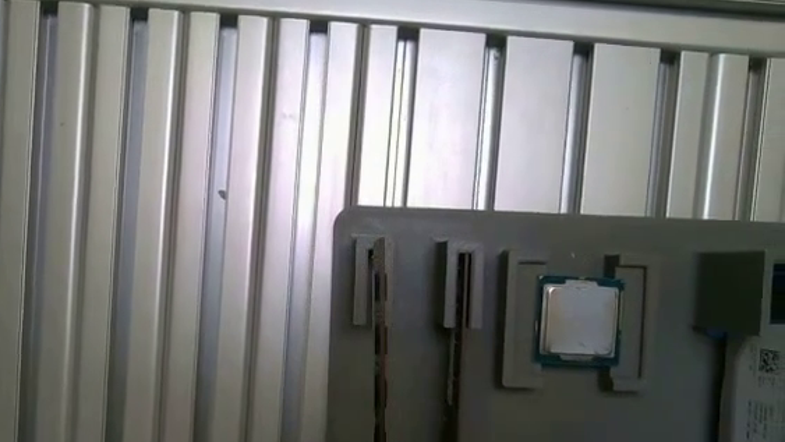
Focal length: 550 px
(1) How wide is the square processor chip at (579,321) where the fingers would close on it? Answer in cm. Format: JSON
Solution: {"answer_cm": 3}
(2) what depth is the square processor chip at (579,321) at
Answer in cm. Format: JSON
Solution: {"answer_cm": 23}
